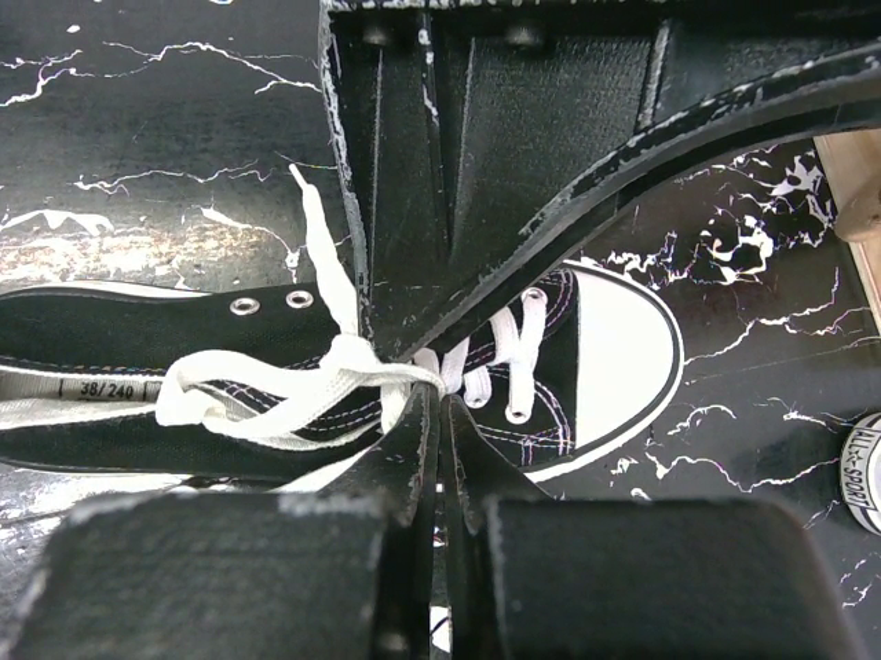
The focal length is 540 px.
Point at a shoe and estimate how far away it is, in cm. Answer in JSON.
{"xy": [861, 454], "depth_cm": 26.5}
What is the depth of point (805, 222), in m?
0.292
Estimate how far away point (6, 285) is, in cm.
18.9
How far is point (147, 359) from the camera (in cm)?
15.0
